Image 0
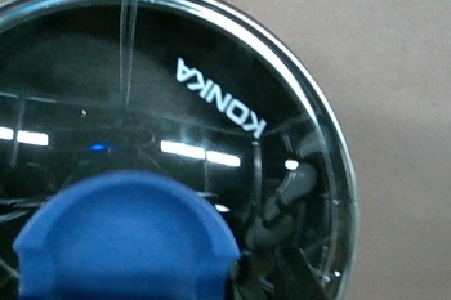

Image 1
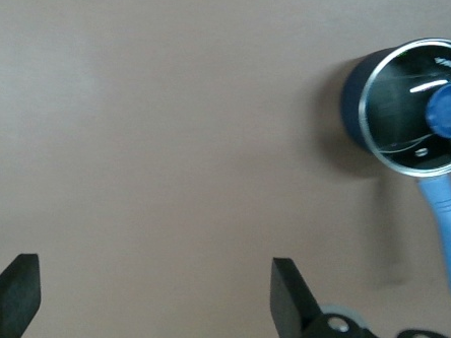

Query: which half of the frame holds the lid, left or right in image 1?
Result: right
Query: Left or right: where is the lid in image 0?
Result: left
